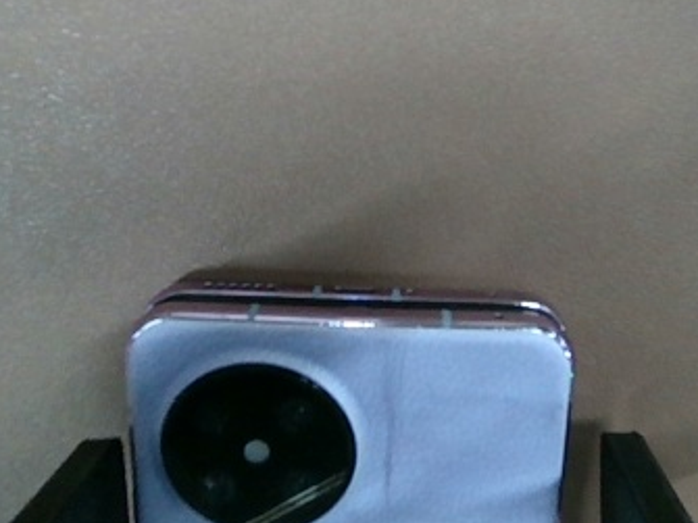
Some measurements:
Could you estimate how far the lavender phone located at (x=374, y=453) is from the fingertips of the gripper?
My estimate: 3.6 cm.
